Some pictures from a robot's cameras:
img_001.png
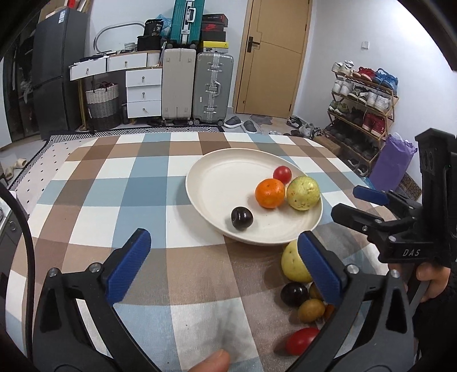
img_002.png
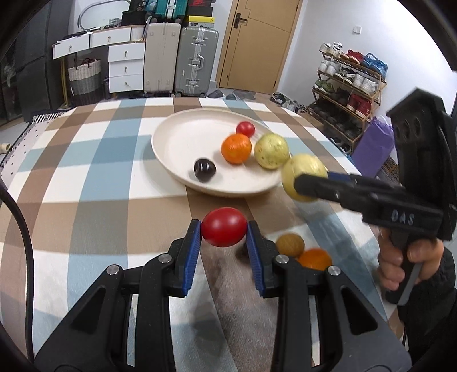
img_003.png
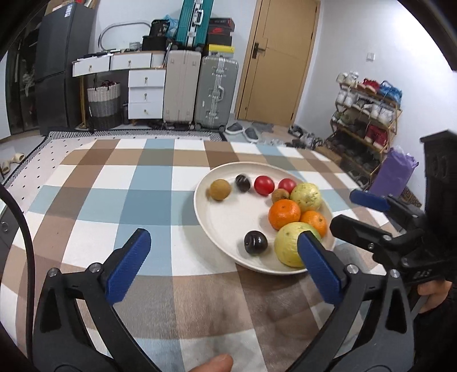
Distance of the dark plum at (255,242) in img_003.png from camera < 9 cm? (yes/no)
No
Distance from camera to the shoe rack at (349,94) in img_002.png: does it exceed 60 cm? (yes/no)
Yes
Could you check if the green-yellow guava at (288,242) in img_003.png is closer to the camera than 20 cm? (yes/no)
Yes
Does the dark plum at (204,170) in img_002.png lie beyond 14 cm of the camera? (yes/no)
Yes
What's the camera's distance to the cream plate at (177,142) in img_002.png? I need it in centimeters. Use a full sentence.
The depth of the cream plate at (177,142) in img_002.png is 24.7 cm.
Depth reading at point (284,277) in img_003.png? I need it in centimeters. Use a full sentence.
The z-distance from the camera to point (284,277) in img_003.png is 16.1 cm.
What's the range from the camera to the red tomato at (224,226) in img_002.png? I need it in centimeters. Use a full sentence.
The image puts the red tomato at (224,226) in img_002.png at a depth of 10.9 cm.
